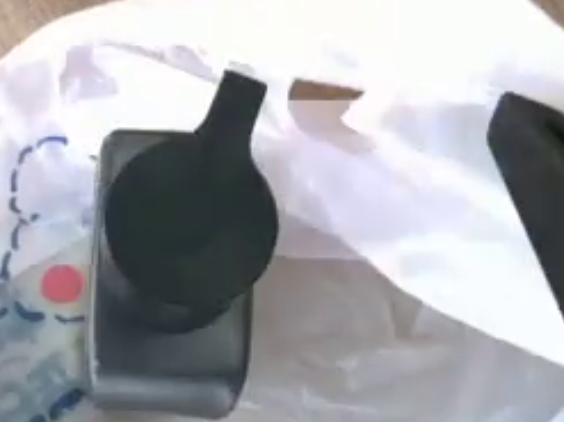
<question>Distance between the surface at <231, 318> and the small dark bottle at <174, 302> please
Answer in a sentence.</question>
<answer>The straight-line distance between the surface at <231, 318> and the small dark bottle at <174, 302> is 1.2 inches.</answer>
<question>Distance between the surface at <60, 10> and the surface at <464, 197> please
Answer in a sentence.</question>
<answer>The straight-line distance between the surface at <60, 10> and the surface at <464, 197> is 7.1 inches.</answer>
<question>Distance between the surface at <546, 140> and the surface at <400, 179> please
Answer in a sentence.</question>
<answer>The straight-line distance between the surface at <546, 140> and the surface at <400, 179> is 2.4 inches.</answer>
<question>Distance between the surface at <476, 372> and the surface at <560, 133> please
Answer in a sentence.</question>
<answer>The straight-line distance between the surface at <476, 372> and the surface at <560, 133> is 6.0 inches.</answer>
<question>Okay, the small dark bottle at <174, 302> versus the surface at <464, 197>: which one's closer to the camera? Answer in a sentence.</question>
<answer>Of the small dark bottle at <174, 302> and the surface at <464, 197>, the one in front from the camera's view is the small dark bottle at <174, 302>.</answer>
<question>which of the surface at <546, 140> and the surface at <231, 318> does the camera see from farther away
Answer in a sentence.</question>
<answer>As for the surface at <546, 140> and the surface at <231, 318>, the farther away is the surface at <231, 318>.</answer>
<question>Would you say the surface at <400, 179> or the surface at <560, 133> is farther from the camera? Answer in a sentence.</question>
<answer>Between the surface at <400, 179> and the surface at <560, 133>, the object deeper in the scene is the surface at <400, 179>.</answer>
